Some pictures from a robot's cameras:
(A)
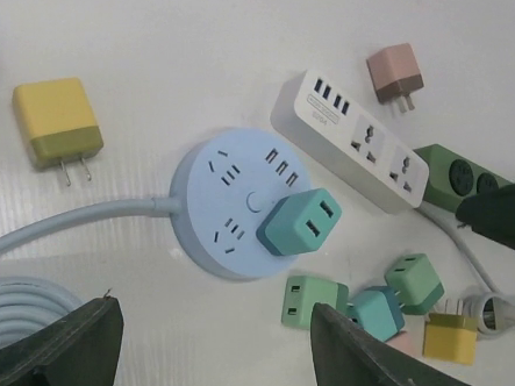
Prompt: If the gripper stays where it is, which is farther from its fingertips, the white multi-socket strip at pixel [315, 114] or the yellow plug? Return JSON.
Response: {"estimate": "yellow plug"}

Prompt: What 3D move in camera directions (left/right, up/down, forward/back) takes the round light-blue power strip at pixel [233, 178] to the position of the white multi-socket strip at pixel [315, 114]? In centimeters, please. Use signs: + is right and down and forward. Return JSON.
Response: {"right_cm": 6.5, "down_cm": -5.7, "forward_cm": 3.9}

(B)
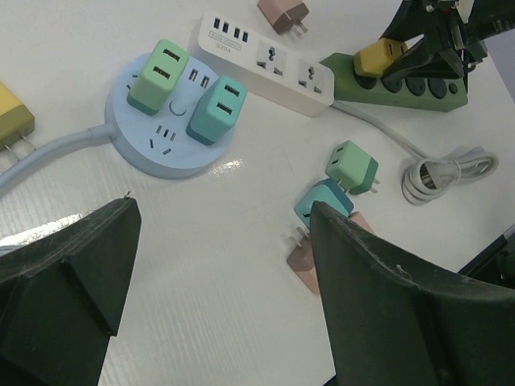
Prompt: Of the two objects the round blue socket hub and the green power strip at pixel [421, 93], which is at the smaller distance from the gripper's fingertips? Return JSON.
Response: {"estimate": "round blue socket hub"}

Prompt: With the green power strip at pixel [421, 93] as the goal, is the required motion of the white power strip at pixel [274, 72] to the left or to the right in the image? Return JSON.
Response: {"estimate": "right"}

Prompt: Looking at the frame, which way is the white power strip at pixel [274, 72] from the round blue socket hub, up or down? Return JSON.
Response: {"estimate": "up"}

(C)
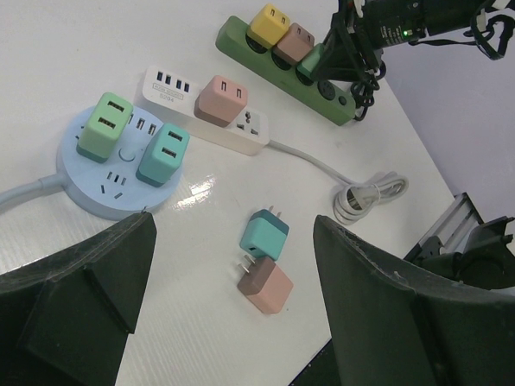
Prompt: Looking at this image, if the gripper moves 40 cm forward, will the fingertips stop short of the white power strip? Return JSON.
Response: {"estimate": false}

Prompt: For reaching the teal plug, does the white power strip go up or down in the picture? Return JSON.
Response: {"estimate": "down"}

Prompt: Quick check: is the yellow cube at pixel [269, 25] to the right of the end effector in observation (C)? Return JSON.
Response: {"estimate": true}

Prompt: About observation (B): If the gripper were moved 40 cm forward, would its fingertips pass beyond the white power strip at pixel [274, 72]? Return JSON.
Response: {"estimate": true}

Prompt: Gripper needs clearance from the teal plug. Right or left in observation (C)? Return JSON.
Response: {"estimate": "right"}

